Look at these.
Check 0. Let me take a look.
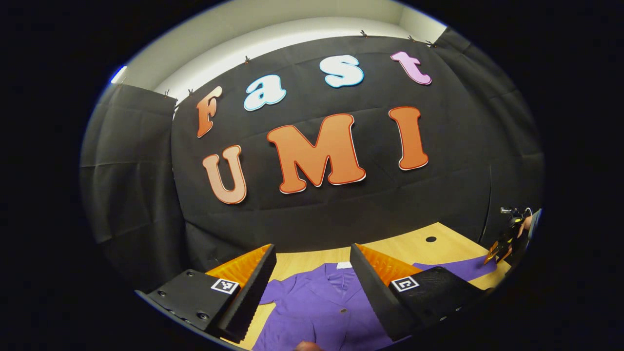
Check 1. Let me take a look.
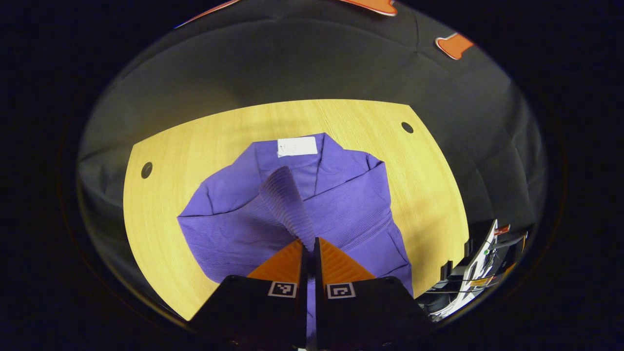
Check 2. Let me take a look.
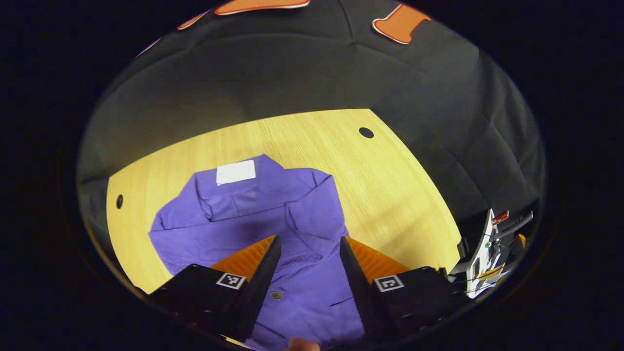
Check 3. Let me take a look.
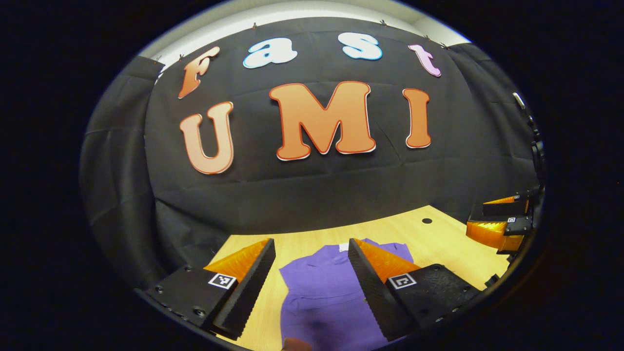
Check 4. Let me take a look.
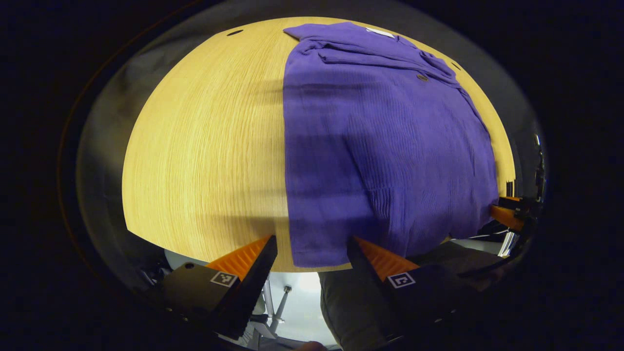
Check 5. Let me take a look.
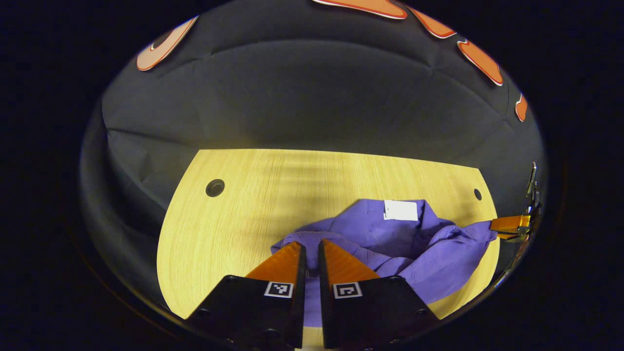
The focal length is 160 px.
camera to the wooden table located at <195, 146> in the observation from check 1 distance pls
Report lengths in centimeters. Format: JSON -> {"estimate_cm": 31.7}
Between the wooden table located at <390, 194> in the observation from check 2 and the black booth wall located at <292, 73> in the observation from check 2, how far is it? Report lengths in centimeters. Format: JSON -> {"estimate_cm": 41.9}
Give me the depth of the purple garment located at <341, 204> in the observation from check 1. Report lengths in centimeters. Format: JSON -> {"estimate_cm": 26.9}
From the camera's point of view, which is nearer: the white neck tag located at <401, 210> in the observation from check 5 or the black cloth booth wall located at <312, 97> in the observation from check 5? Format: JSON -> {"estimate": "black cloth booth wall"}
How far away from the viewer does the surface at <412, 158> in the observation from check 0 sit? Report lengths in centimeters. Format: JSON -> {"estimate_cm": 57.1}
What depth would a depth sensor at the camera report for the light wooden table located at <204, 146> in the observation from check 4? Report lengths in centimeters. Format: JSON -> {"estimate_cm": 17.0}
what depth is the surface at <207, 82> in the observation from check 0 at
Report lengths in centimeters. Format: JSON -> {"estimate_cm": 72.2}
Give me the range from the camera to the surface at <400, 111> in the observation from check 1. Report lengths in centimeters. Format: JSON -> {"estimate_cm": 44.5}
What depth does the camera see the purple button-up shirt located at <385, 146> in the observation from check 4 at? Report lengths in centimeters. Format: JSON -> {"estimate_cm": 16.3}
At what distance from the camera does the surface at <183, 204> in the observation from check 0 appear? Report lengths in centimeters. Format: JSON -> {"estimate_cm": 83.3}
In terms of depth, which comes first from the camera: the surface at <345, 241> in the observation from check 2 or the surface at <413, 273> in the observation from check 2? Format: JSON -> {"estimate": "surface at <413, 273> in the observation from check 2"}
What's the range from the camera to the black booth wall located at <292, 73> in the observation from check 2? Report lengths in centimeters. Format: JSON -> {"estimate_cm": 29.2}
